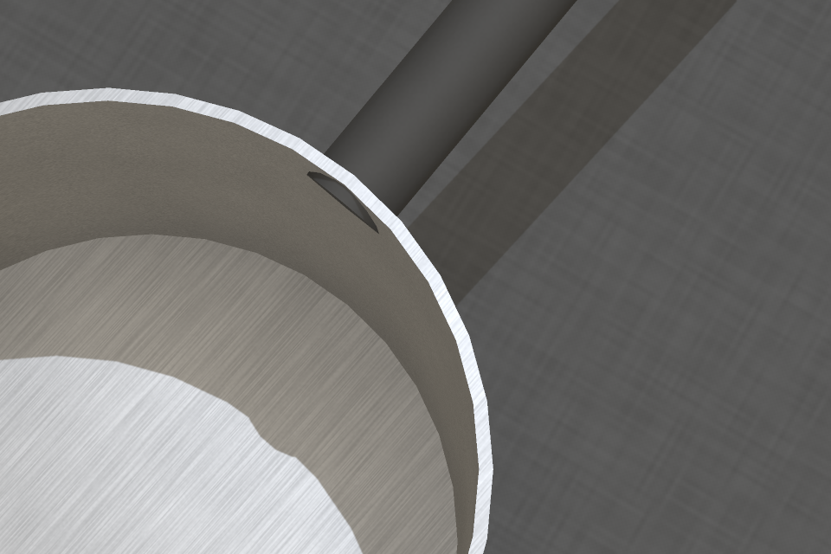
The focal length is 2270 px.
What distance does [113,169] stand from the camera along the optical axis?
542 millimetres

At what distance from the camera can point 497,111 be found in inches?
23.74

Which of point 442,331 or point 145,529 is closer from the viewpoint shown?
point 442,331

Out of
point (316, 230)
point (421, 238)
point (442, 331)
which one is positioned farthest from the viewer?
point (421, 238)

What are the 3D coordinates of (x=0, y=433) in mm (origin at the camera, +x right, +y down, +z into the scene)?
(-105, 39, 574)

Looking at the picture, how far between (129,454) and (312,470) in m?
0.046

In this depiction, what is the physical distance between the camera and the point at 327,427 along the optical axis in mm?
575

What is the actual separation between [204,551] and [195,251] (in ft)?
0.257

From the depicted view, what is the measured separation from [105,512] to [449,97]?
5.80 inches

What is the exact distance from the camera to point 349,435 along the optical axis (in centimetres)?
57.4

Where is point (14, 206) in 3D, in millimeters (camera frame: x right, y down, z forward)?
(-97, -17, 552)

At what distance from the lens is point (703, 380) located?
58.3 cm

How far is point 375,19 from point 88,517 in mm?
153

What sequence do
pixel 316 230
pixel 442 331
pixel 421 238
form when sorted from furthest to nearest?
pixel 421 238 > pixel 316 230 > pixel 442 331

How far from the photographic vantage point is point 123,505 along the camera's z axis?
0.569 meters

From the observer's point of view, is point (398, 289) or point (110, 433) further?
point (110, 433)

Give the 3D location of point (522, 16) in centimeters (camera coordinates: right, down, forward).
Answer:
(2.4, -5.7, 50.0)

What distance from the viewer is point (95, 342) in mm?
581

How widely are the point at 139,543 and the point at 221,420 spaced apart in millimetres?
37

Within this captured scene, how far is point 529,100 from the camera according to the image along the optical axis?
1.981 ft

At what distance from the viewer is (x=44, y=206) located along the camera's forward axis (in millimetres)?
558

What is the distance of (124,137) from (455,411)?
0.325ft
